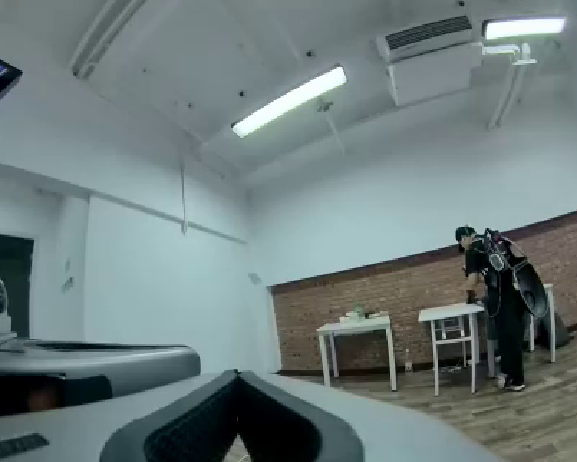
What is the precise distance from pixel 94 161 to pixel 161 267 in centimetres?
113.3

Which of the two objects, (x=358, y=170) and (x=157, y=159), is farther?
(x=358, y=170)

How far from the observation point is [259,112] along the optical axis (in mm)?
1959

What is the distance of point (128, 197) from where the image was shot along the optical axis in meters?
1.584

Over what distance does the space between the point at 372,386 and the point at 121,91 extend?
13.969 feet

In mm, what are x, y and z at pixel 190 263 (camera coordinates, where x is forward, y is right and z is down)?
(2088, -1023, 328)

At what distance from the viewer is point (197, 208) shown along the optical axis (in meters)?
2.404

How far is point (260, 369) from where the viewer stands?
2.654m

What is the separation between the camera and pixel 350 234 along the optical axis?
9.395 feet

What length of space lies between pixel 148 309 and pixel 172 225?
0.897 m

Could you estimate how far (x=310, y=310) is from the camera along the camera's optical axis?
2.878 metres

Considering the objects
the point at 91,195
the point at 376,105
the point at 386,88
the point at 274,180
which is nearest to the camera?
the point at 91,195

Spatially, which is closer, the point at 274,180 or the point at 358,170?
the point at 358,170

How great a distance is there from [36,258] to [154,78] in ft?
7.656

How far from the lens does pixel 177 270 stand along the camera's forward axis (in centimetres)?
190.3

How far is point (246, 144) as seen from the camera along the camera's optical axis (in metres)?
2.865

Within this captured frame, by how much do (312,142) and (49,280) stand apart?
3605 millimetres

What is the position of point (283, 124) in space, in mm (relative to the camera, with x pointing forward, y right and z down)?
(2684, -25, -1352)

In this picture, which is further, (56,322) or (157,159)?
(157,159)

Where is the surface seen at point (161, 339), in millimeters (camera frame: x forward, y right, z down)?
(1484, -1061, 924)

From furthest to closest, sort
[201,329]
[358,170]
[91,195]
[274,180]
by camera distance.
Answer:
[274,180], [358,170], [201,329], [91,195]

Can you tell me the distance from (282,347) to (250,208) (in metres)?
2.237

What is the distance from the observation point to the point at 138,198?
1.679 meters
